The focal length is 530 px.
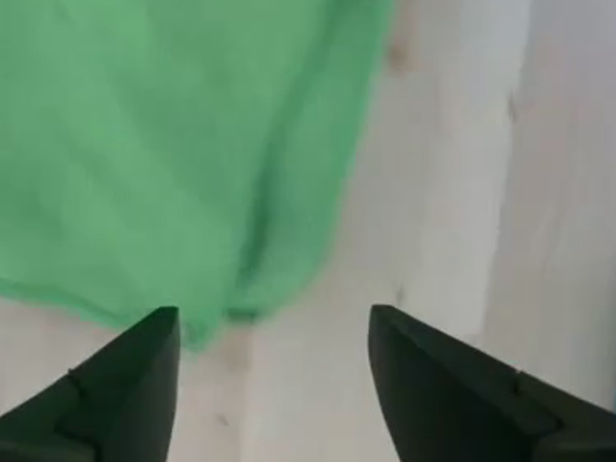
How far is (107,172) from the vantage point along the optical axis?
18.0 cm

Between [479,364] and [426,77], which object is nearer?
[479,364]

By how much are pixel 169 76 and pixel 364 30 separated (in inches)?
2.92

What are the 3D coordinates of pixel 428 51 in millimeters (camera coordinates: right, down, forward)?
(44, -68, 210)

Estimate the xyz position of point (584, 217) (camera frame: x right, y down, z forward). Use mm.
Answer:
(112, -6, 236)

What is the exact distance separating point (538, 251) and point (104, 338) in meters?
0.176

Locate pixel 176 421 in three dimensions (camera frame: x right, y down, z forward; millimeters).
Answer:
(-50, 72, 194)

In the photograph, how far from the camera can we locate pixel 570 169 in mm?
233

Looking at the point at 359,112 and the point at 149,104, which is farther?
the point at 359,112

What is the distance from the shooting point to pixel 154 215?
0.186m

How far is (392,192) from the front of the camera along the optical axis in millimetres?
211

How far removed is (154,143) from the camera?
0.184 m

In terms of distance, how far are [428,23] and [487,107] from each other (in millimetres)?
40

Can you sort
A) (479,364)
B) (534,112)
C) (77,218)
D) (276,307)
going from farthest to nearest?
(534,112)
(276,307)
(77,218)
(479,364)

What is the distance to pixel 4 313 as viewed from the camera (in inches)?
6.81

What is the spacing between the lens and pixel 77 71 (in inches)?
6.85

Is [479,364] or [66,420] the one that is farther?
[479,364]

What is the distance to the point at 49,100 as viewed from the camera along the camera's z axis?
172mm

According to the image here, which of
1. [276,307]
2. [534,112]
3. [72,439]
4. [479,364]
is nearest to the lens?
[72,439]

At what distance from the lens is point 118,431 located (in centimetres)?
6.2

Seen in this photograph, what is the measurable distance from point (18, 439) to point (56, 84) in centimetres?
15.1

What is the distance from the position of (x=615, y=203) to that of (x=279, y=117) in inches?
5.79

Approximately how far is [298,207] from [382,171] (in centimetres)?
3.5
